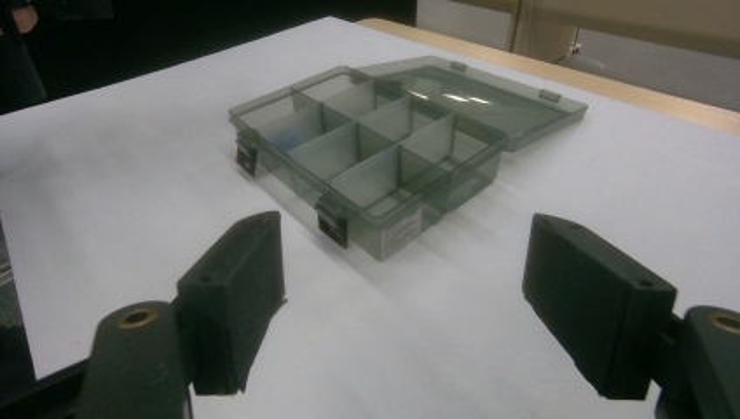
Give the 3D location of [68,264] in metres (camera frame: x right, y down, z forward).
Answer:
(-0.210, 0.039, 0.263)

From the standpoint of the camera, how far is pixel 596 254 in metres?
0.075

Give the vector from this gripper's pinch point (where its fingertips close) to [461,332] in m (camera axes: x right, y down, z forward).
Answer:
(0.043, 0.062, 0.099)

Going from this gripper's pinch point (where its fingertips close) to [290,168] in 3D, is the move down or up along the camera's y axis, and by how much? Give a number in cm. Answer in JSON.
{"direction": "up", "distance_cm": 3.6}

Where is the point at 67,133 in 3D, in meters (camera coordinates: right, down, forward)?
(-0.323, -0.081, 0.402)

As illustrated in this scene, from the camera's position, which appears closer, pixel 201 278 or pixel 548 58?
pixel 201 278

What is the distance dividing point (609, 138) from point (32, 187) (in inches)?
20.50

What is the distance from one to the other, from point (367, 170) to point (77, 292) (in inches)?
8.09

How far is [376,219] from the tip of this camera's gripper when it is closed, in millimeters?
110

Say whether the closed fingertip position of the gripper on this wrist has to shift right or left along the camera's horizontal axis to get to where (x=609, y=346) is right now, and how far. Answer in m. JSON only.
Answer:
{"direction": "right", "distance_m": 0.036}

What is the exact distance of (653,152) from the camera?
32.8 centimetres

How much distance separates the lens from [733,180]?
11.73 inches

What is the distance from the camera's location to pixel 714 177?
302 millimetres

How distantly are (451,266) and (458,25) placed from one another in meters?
2.423

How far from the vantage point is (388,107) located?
0.320 meters

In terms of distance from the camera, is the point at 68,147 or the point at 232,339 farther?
the point at 68,147

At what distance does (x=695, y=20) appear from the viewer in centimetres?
125.5

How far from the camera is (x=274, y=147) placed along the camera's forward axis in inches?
11.07

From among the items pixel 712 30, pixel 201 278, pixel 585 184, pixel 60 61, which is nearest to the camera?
pixel 201 278

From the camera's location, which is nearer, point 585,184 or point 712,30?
point 585,184

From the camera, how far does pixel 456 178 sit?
0.258 metres

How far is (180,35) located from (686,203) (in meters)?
0.885

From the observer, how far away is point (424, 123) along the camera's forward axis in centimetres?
34.3

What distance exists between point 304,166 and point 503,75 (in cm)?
28.9

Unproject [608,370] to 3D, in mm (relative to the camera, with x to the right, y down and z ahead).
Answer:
(45, 30, 70)

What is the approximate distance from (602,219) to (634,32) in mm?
1499

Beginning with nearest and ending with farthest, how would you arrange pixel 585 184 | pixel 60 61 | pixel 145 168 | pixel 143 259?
pixel 143 259
pixel 585 184
pixel 145 168
pixel 60 61
